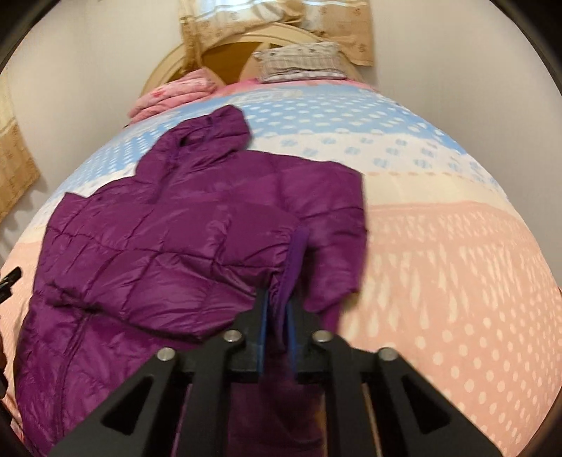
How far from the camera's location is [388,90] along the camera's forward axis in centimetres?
126.6

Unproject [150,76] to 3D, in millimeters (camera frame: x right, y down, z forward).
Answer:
(-1063, -1408, 1214)

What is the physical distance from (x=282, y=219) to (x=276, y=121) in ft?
1.240

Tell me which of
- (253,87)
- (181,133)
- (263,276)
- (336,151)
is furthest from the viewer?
(253,87)

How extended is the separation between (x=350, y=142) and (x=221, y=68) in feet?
5.120

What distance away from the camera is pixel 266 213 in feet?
0.535

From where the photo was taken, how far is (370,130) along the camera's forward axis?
355 mm

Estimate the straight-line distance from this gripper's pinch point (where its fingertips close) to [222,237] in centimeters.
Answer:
5.9

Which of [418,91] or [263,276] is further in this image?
[418,91]

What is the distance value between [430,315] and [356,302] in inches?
2.49

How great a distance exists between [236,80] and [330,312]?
176.4cm

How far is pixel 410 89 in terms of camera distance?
1.197 metres

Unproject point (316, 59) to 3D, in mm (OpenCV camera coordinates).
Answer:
(271, -1167, 1009)

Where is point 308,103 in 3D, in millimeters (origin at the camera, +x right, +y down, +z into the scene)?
(100, -405, 541)

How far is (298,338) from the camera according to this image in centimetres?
7.7

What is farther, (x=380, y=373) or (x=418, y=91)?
(x=418, y=91)

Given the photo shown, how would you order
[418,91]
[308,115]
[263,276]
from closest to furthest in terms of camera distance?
1. [263,276]
2. [308,115]
3. [418,91]

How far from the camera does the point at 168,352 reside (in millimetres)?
63

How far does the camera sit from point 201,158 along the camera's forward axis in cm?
30.1

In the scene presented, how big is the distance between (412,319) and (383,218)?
0.108 m

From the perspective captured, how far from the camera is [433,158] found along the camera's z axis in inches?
10.77

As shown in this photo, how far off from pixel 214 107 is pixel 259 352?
0.871 m

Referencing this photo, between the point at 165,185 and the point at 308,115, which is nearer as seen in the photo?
the point at 165,185

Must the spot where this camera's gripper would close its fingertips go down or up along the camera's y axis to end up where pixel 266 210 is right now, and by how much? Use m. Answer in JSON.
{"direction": "up", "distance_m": 0.060}

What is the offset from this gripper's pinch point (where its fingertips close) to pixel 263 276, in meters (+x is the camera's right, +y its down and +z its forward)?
(-0.008, -0.015, -0.002)

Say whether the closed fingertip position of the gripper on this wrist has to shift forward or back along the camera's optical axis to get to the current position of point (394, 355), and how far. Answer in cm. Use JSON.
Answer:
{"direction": "back", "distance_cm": 6.9}

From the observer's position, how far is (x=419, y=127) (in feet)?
1.229
